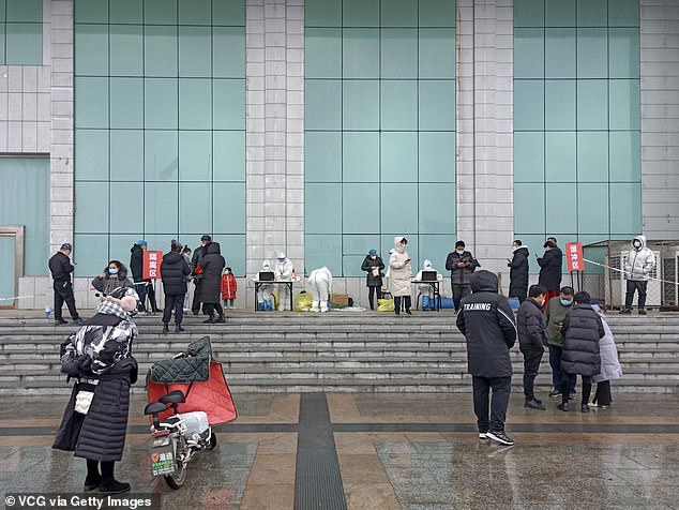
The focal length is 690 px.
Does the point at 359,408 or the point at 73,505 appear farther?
the point at 359,408

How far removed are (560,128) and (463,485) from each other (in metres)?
17.3

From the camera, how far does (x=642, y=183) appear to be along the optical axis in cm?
2123

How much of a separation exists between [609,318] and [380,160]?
888 cm

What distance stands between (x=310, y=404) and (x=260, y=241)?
36.4ft

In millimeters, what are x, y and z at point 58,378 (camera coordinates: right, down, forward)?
(-4750, 2090, 11703)

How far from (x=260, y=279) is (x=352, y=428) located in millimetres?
10372

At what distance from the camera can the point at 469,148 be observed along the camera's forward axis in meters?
21.2

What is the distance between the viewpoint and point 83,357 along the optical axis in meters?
5.69

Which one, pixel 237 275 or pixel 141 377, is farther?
pixel 237 275

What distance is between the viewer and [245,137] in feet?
69.2

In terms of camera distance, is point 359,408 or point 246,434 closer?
point 246,434

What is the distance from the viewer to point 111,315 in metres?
5.85

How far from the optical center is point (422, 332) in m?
14.1

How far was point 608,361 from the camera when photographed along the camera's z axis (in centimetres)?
1002

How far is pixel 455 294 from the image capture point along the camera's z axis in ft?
53.0

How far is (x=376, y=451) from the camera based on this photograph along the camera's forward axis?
7340mm

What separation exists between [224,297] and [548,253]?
874 centimetres

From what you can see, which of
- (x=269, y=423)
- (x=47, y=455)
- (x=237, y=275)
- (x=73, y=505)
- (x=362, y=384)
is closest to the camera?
(x=73, y=505)

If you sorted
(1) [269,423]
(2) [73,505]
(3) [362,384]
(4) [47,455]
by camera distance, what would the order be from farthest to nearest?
1. (3) [362,384]
2. (1) [269,423]
3. (4) [47,455]
4. (2) [73,505]

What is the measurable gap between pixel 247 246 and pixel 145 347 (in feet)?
26.5

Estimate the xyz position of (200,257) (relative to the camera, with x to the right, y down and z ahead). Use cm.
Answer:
(-334, 6, 1670)

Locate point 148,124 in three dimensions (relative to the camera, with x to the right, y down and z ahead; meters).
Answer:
(-5.80, -3.94, 21.00)
